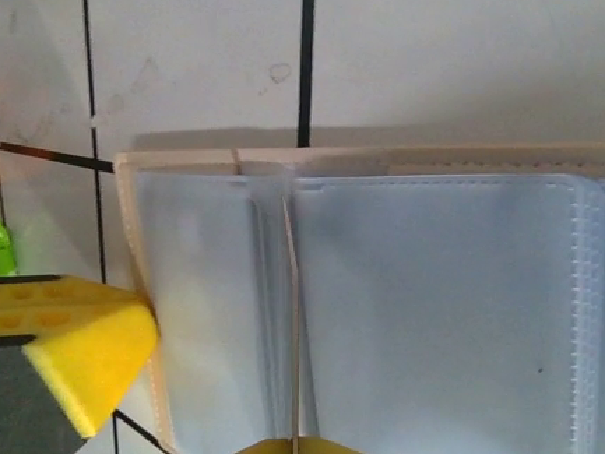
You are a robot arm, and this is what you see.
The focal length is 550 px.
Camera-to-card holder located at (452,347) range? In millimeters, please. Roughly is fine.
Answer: 103 mm
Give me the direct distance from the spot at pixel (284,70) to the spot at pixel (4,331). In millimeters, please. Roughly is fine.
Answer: 103 mm
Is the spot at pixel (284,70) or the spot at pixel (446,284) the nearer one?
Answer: the spot at pixel (446,284)
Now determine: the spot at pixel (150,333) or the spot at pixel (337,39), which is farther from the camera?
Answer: the spot at pixel (150,333)
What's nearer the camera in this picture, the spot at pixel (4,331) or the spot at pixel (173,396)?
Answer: the spot at pixel (4,331)
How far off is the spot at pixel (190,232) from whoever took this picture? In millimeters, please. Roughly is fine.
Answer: 154 mm
